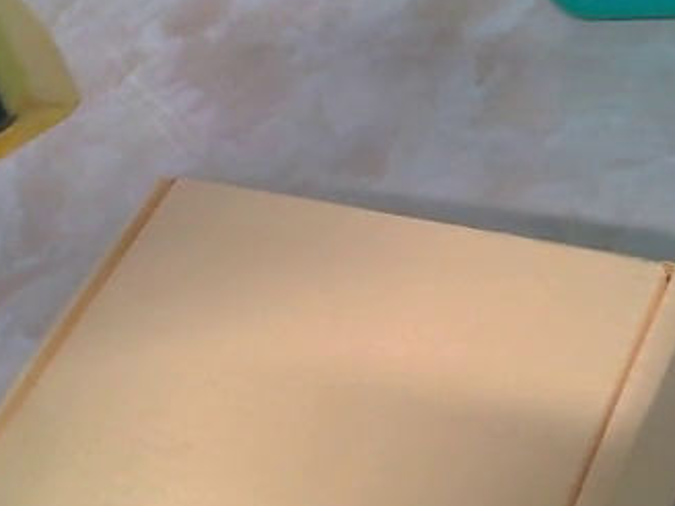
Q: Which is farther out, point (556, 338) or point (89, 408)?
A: Point (89, 408)
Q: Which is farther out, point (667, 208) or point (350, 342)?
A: Point (667, 208)
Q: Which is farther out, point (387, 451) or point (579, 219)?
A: Point (579, 219)
